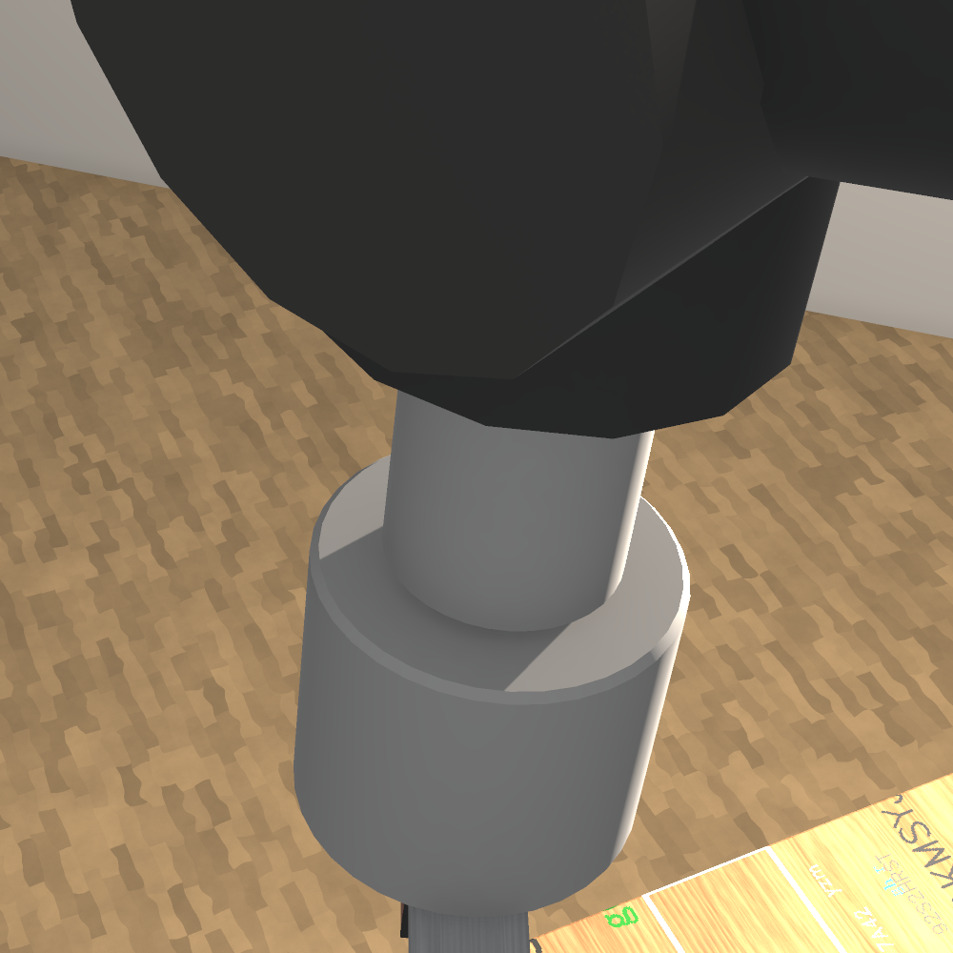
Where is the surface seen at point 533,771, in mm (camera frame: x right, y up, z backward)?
(10, -50, -328)

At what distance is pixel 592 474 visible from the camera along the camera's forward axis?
0.303m

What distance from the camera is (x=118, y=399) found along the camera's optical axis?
98.42 inches

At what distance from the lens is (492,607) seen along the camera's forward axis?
319mm

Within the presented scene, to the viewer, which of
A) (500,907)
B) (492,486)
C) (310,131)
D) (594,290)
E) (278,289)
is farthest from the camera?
(500,907)

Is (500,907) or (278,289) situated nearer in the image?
(278,289)

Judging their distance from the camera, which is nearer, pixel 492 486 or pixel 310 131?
pixel 310 131

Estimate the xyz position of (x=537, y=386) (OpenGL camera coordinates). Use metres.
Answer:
(0.008, 0.012, -0.266)

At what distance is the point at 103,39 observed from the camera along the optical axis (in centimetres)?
26.1

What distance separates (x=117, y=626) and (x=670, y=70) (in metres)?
2.051

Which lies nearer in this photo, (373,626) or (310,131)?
(310,131)

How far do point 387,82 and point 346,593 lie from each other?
12.5 cm

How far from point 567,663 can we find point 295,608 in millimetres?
1906

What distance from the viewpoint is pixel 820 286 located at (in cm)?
260.7

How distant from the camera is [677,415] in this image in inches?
10.80

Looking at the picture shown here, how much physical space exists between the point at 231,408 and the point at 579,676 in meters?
2.193

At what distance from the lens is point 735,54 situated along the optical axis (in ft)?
0.664

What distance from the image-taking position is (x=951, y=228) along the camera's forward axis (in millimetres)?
2486

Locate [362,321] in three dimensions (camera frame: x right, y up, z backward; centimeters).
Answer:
(-1.5, 2.0, -25.1)

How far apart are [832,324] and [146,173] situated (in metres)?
1.028

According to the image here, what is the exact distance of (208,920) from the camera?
1.890 m

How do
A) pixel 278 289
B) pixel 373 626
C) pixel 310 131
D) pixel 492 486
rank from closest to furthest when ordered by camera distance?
pixel 310 131
pixel 278 289
pixel 492 486
pixel 373 626

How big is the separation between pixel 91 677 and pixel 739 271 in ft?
6.377
